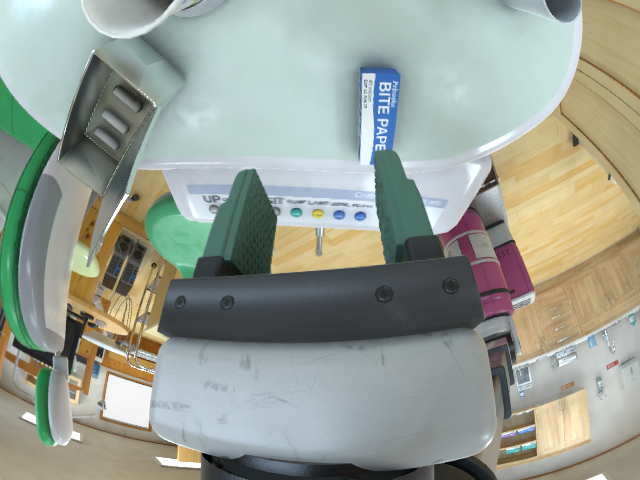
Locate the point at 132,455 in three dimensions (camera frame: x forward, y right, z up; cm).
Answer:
(251.2, -330.1, -379.4)

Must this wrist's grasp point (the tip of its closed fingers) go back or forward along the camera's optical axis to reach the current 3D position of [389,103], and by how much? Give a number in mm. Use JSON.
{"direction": "forward", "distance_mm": 53}

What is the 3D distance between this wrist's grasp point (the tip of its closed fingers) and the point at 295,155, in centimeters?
13.4

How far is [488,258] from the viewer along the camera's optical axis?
870 millimetres

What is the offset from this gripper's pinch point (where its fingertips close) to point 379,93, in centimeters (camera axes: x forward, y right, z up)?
(4.7, 4.6, 8.8)

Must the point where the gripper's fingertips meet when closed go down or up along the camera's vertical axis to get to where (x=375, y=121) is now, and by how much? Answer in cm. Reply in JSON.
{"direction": "up", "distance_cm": 7.2}

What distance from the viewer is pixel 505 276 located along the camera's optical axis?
3.288 ft

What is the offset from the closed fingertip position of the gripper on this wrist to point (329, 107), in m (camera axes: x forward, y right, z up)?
(0.076, 0.008, 0.089)

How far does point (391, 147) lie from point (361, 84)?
0.066 meters

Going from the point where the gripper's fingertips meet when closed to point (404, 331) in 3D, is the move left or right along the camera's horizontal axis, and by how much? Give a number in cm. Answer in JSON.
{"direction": "right", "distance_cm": 2.0}

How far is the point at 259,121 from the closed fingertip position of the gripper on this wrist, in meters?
0.132

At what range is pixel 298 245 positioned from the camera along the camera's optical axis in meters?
1.776

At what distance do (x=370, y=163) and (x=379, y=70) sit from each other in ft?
0.290

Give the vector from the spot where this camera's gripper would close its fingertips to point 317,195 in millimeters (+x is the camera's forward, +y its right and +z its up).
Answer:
(172, -3, 26)

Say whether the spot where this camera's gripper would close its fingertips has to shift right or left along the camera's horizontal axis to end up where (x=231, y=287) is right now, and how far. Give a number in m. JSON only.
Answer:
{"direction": "left", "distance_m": 0.026}

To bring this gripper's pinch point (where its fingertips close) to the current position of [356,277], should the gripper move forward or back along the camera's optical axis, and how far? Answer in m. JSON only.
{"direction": "back", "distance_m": 0.062}

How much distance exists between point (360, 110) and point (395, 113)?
2.9cm

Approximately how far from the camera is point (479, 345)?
0.162 feet

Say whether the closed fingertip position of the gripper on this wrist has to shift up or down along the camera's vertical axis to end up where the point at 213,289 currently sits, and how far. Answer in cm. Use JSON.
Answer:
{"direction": "down", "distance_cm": 4.2}

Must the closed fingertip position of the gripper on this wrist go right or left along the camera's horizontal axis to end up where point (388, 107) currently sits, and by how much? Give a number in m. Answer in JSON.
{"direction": "right", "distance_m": 0.055}
